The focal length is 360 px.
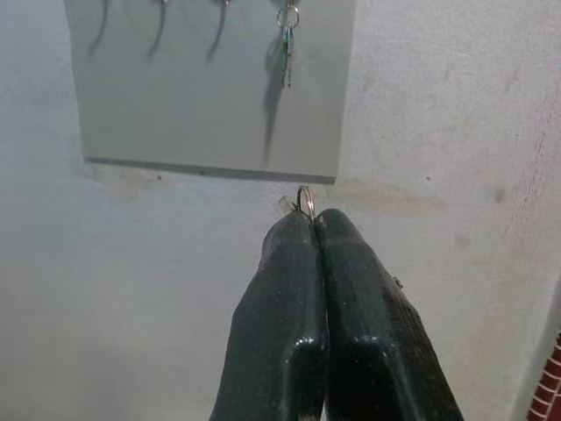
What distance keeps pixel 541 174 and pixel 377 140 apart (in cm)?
18.4

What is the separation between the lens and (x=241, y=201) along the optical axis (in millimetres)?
428

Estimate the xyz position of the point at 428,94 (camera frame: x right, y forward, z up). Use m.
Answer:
(0.156, 0.371, 0.116)

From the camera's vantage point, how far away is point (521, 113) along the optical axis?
37.0 cm

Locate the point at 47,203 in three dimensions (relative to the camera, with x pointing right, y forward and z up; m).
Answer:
(-0.303, 0.463, 0.003)

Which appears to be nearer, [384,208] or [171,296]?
[384,208]

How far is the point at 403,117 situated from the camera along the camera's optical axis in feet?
1.248

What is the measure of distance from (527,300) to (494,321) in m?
0.046

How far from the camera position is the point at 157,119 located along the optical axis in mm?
405

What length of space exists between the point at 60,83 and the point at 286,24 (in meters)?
0.267

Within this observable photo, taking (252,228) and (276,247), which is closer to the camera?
(276,247)

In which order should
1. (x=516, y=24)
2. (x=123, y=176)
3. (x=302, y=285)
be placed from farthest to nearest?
(x=123, y=176) → (x=516, y=24) → (x=302, y=285)

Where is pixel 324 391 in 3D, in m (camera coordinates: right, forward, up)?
(0.008, 0.062, -0.032)

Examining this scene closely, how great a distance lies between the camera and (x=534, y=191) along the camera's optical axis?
0.394 m

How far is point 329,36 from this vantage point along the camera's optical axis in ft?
1.170

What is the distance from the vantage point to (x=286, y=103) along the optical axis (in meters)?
0.381

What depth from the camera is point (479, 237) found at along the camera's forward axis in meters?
0.416

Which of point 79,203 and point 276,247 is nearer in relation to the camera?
point 276,247

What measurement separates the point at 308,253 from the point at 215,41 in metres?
0.354

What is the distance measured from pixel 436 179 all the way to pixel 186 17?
0.320m

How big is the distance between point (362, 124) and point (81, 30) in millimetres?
320

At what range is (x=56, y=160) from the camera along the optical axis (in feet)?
1.445

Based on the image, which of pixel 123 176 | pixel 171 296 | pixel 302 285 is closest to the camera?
pixel 302 285
